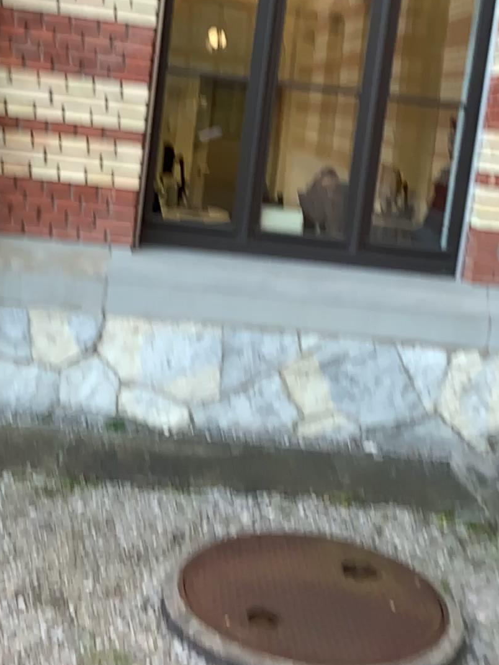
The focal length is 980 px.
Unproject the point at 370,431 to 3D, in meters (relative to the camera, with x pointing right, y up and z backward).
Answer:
(0.60, -0.49, -4.93)

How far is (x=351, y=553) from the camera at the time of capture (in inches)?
140

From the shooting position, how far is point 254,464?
15.0 feet

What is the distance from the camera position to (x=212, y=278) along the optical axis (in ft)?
15.6

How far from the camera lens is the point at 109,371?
4.78 m

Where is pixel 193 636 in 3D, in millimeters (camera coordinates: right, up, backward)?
(-163, -890, -3031)

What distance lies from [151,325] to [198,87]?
3.99ft

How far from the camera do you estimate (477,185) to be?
190 inches

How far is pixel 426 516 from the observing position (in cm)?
421

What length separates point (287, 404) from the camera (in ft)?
16.0

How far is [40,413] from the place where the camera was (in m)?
4.77

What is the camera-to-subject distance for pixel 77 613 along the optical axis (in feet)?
10.3

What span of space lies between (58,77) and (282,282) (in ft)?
4.72

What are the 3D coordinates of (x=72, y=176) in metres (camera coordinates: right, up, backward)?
(-0.84, 0.74, -4.67)
